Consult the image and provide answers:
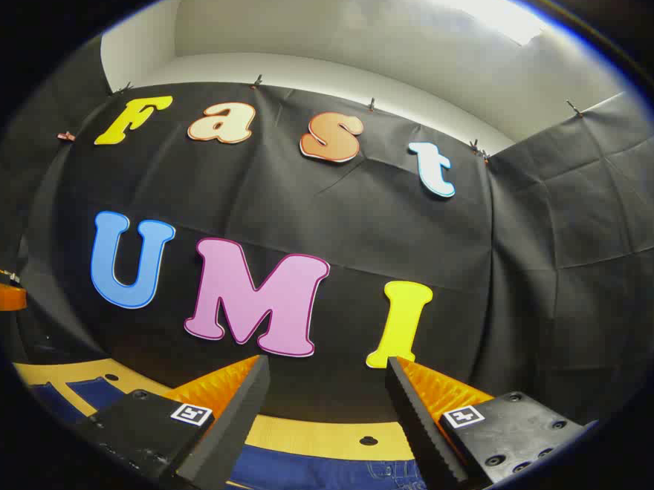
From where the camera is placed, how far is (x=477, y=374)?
21.43 inches

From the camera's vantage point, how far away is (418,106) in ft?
6.279

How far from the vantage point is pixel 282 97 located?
76.6 cm

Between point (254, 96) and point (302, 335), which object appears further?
point (254, 96)

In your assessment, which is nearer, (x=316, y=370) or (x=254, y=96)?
(x=316, y=370)

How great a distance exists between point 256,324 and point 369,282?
0.977ft

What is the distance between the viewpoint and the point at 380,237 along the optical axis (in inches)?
24.62

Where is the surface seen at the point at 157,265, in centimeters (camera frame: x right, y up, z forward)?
(-44.4, -5.7, 50.3)

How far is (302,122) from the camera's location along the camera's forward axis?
735 mm

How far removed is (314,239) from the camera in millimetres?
590

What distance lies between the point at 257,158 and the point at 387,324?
641 mm

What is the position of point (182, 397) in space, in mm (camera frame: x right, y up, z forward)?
(-66, -78, 71)

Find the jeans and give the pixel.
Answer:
[325,473]

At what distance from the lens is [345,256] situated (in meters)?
0.590

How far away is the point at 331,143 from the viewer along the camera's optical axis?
0.709 meters

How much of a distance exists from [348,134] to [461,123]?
2.258 m

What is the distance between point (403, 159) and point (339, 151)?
0.762 feet
